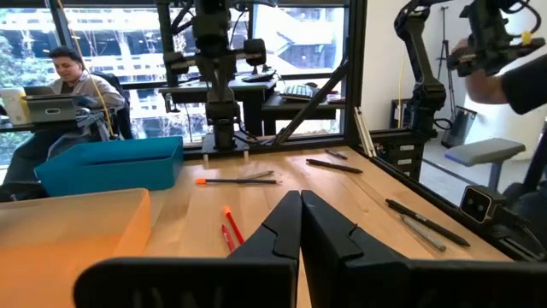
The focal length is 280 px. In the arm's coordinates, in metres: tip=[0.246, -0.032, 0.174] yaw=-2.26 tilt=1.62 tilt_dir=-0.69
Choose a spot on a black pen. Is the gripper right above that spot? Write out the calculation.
Black pen: at (396, 205)
Going straight down, the gripper lands: below the image
Offset right in the image ≈ 0.188 m
Offset up in the image ≈ 0.324 m
Image right, in the arm's axes = (cos(yaw), sin(yaw)) = (cos(-2.26), sin(-2.26)) = (-0.636, -0.772)
Image up, in the arm's axes = (-sin(yaw), cos(yaw)) = (0.772, -0.636)
Move = offset right × image right + offset up × image up = 0.188 × (-0.636, -0.772) + 0.324 × (0.772, -0.636) = (0.131, -0.351) m
New position = tip + move = (0.246, -0.032) + (0.131, -0.351) = (0.377, -0.383) m
Length of the move = √(0.131² + (-0.351)²) = 0.375 m
Lined up (within 0.02 m)? 0.375 ≥ 0.02, so no
